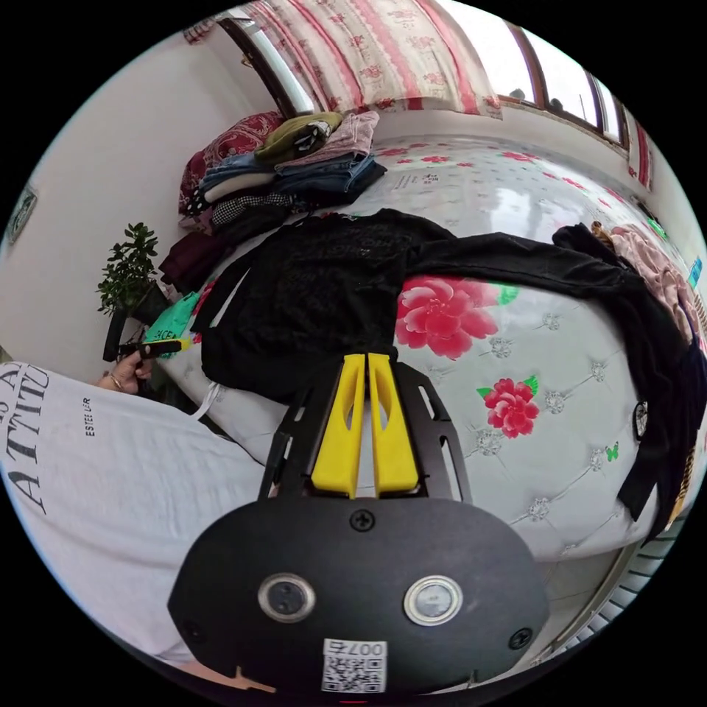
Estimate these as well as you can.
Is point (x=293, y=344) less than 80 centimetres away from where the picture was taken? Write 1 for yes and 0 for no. 1
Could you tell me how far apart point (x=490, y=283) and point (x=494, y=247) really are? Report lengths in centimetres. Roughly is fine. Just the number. 12
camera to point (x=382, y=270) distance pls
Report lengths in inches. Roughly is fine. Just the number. 17
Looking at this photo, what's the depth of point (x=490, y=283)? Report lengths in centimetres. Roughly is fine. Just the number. 35
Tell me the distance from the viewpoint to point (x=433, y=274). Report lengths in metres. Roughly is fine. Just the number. 0.40
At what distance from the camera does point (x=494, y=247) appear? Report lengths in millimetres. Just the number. 370
